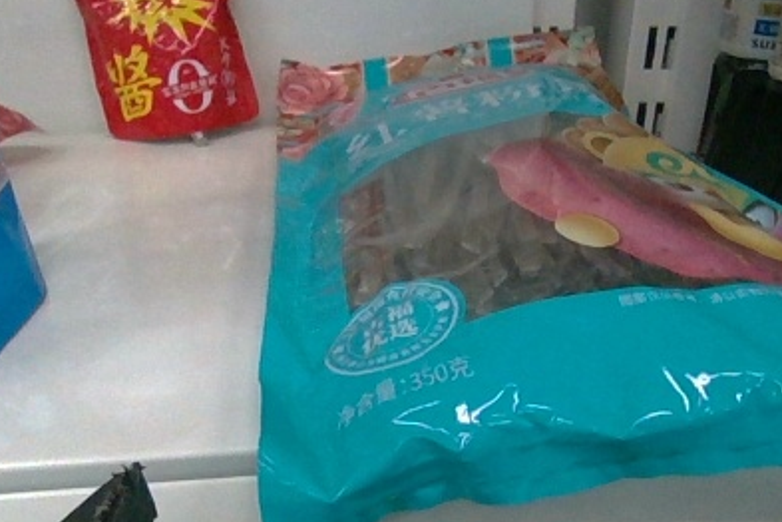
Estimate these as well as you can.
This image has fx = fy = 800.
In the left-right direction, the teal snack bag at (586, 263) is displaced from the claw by 4.5 centimeters to the right.
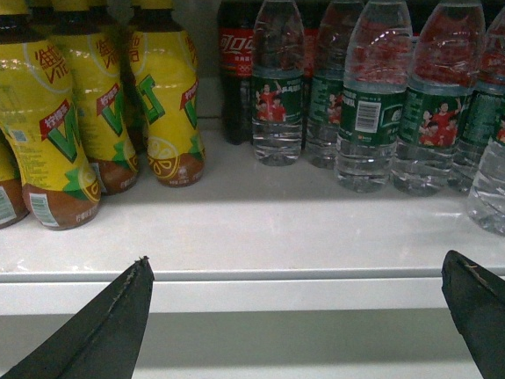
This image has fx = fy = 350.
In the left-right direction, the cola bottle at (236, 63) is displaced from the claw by 4.1 centimeters to the left.
